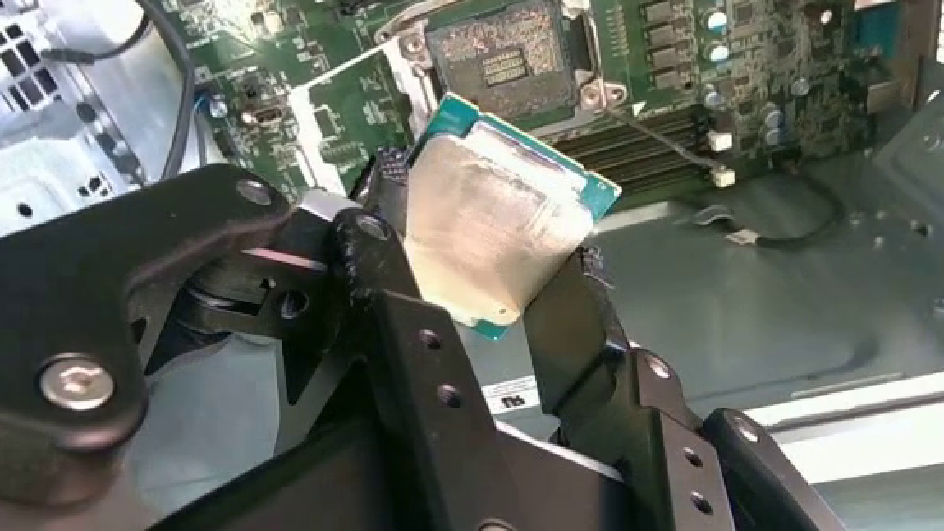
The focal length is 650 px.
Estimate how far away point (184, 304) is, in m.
0.098
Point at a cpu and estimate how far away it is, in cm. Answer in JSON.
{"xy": [493, 232], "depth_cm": 14.6}
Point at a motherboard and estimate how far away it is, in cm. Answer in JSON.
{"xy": [646, 89], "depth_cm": 30.0}
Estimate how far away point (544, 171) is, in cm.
13.9
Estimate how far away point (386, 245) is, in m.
0.111
